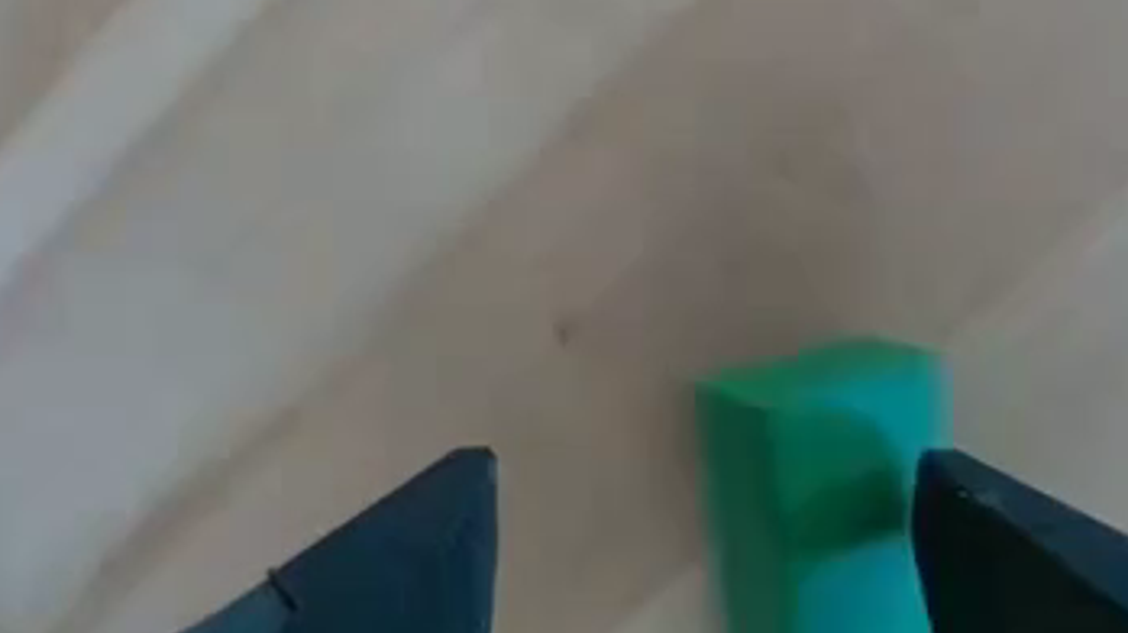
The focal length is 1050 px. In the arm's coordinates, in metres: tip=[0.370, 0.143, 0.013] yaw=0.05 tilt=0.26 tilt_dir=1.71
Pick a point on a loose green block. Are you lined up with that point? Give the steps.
Loose green block: pixel (835, 608)
Going straight down, the gripper lands at: (681, 440)
Offset right in the picture: about 0.016 m
Offset up in the picture: about -0.014 m
Picture right, in the arm's axes = (cos(yaw), sin(yaw)) = (cos(0.05), sin(0.05)) = (0.999, 0.050)
Picture up, in the arm's axes = (-sin(yaw), cos(yaw)) = (-0.050, 0.999)
Move = offset right * picture right + offset up * picture up = 0.016 * (0.999, 0.050) + (-0.014) * (-0.050, 0.999) = (0.017, -0.013) m
Goal = tip + move = (0.370, 0.143) + (0.017, -0.013) = (0.387, 0.130) m
Length of the move = sqrt(0.017^2 + (-0.013)^2) = 0.021 m
Lined up (within 0.02 m)? 0.021 >= 0.02, so no
